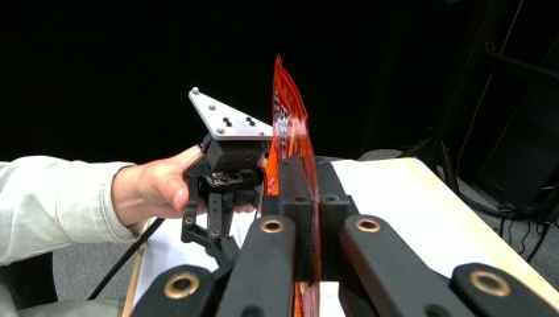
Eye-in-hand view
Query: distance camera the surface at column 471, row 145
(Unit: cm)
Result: Depth: 144.6 centimetres.
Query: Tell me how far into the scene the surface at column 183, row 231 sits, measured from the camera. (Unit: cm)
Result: It's about 21.4 centimetres away.
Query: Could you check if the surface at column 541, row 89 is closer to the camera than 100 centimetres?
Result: nope
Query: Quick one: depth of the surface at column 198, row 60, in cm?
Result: Somewhere near 109.9 centimetres.
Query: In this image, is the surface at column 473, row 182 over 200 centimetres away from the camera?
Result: nope
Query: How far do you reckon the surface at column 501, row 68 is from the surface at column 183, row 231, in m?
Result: It's about 1.370 metres.
